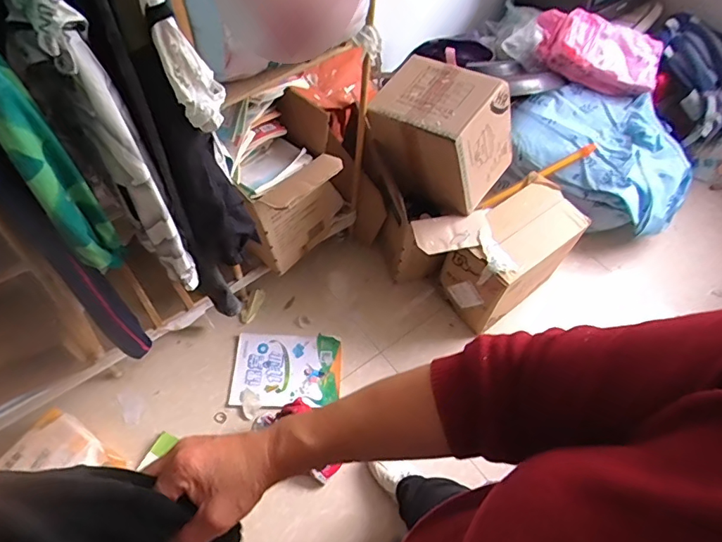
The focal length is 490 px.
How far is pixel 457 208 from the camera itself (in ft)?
4.526

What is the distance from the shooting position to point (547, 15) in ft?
6.878

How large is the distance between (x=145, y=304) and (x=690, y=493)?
141.0cm

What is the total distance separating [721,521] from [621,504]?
0.127ft

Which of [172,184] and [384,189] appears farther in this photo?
[384,189]

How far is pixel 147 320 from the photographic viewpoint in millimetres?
1385

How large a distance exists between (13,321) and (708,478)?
1.395 meters

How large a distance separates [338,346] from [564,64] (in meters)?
1.526

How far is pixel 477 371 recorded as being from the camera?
35.9cm

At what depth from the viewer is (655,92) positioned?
7.468 feet

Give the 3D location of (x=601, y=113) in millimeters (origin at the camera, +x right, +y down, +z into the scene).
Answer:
(946, -619, 1942)

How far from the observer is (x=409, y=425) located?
1.260 feet

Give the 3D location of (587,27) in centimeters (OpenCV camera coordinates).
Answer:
(96.1, -103.2, 209.4)

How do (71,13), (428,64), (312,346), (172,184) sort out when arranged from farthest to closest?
(312,346) → (428,64) → (172,184) → (71,13)

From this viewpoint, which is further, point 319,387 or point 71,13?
point 319,387

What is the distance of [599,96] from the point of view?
2022 mm

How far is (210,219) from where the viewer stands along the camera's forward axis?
0.871m

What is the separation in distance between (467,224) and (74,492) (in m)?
1.209

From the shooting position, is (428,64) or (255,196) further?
(428,64)

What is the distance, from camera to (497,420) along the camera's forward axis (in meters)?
0.343

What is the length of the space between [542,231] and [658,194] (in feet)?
1.993

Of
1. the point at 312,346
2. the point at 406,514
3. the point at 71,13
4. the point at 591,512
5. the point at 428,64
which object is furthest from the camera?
the point at 312,346

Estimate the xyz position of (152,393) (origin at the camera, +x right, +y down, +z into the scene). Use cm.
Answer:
(-58.4, 34.4, 138.0)
